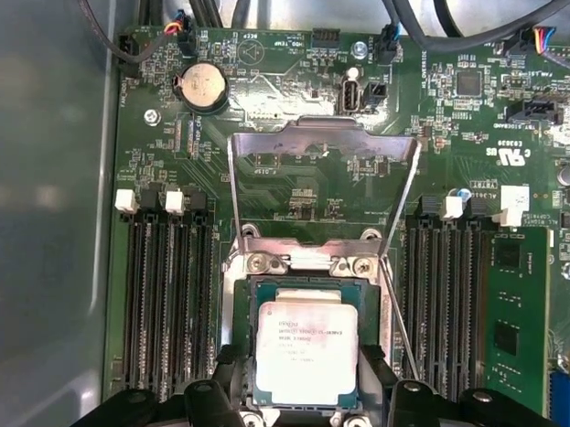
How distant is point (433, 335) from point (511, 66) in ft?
0.428

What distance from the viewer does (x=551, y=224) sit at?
0.548 feet

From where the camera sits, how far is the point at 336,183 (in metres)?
0.167

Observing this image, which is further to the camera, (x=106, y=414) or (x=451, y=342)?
(x=451, y=342)

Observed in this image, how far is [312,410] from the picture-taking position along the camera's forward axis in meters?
0.156

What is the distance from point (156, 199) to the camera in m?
0.148

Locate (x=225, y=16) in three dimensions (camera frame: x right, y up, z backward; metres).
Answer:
(-0.031, 0.101, -0.186)

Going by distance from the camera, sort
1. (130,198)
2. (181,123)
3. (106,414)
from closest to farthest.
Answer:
(106,414) < (130,198) < (181,123)

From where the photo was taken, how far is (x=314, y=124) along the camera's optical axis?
0.115 meters

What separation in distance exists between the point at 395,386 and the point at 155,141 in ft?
0.455

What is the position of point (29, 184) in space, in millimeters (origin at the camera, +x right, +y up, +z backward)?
(-81, 9, -114)

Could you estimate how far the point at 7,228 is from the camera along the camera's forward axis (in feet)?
0.344

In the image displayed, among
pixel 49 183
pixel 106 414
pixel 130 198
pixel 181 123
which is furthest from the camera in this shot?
pixel 181 123

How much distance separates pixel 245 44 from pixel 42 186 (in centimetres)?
10.6

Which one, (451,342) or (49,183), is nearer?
(49,183)

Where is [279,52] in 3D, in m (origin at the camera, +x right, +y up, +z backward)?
(-0.003, 0.075, -0.170)

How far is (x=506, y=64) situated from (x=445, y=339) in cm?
13.1

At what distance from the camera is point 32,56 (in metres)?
0.113

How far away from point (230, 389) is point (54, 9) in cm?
14.1

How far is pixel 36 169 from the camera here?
116 millimetres

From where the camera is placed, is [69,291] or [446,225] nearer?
[69,291]

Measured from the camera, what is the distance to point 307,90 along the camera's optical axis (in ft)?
0.554

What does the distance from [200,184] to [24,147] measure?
2.75 inches
